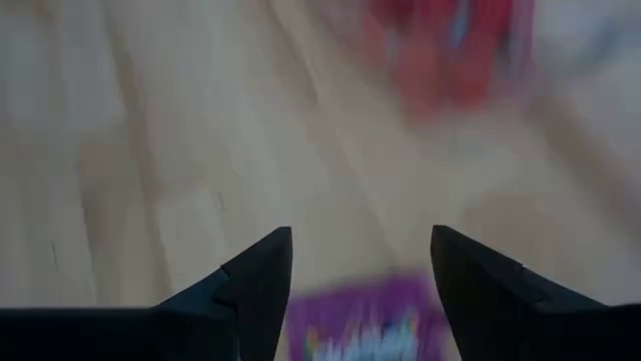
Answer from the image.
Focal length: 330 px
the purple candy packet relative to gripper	Right by 19 mm / down by 81 mm / forward by 48 mm
